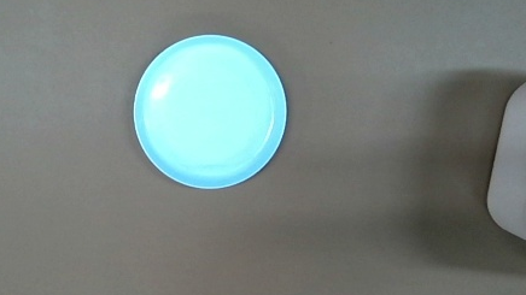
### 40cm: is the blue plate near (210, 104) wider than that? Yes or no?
no

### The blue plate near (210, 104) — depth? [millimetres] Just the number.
580

